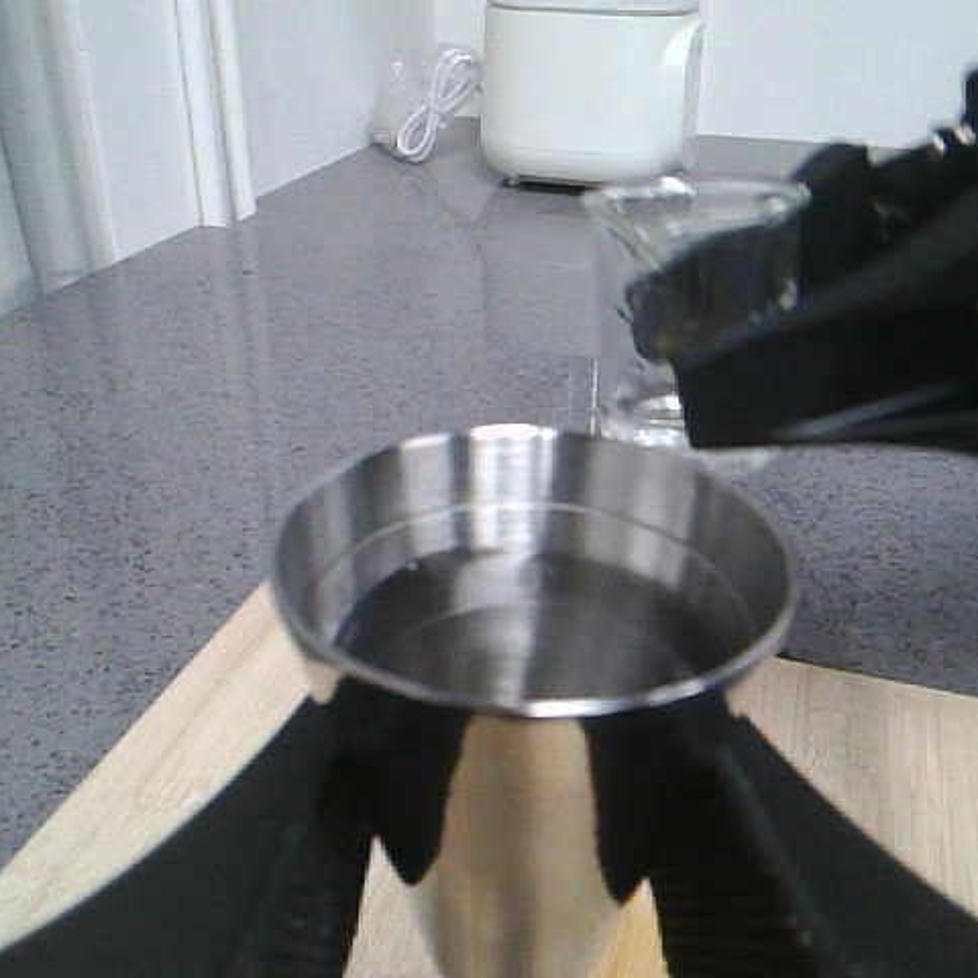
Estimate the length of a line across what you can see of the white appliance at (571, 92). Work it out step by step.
Physical span ~ 21.1 cm
Edge pixels: (483, 92), (697, 92)
Apparent span = 697 - 483 = 214 px
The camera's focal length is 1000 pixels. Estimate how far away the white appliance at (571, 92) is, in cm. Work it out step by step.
Distance from the camera = focal length * physical span / apparent span = 1000 * 21.1 / 214 = 98.6 cm
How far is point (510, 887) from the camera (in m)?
0.090
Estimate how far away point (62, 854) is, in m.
0.265
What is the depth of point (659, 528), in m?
0.107
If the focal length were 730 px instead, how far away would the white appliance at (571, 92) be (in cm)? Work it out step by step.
Distance from the camera = focal length * physical span / apparent span = 730 * 21.1 / 214 = 72.0 cm
